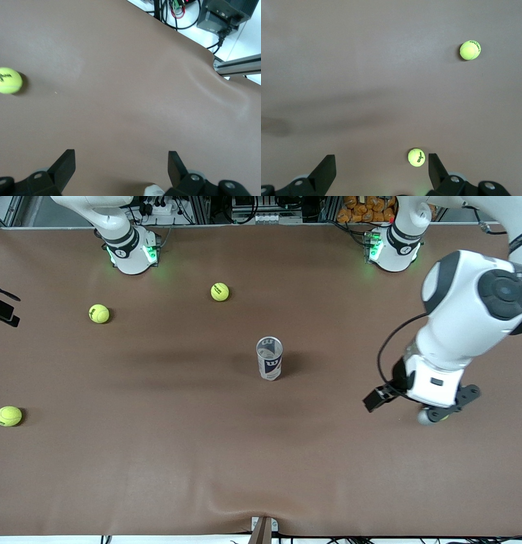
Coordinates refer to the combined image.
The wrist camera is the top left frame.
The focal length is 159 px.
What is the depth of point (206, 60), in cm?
53.9
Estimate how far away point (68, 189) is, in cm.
50.4
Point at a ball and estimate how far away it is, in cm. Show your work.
Pixel: (8, 80)
Endpoints: (11, 68), (11, 93)
Size in the image = 93 - 68 = 25 px
Physical size ≈ 6.7 cm
Distance from the camera = focal length · physical size / size in the image = 159 · 6.7 / 25 = 42.6 cm
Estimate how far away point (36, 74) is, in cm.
46.8
